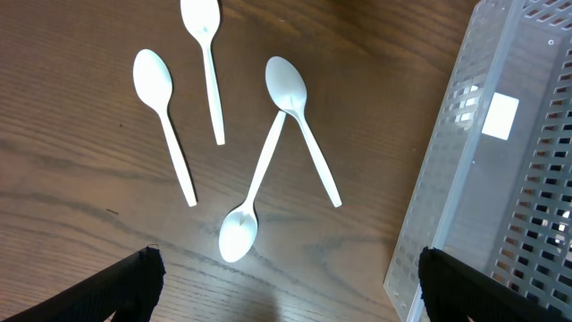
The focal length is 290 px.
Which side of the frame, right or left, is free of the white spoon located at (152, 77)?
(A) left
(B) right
B
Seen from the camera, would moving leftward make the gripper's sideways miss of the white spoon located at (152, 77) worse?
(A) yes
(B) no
B
